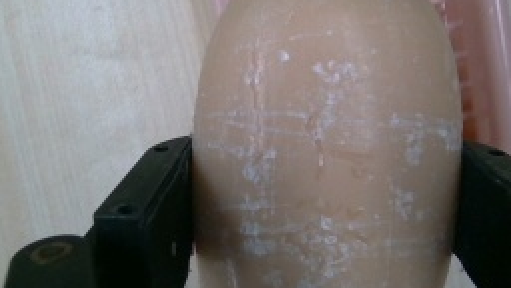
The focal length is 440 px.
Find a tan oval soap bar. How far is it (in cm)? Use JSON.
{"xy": [328, 115], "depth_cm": 7.4}
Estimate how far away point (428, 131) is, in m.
0.078
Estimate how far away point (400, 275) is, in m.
0.078
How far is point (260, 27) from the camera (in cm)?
7.7
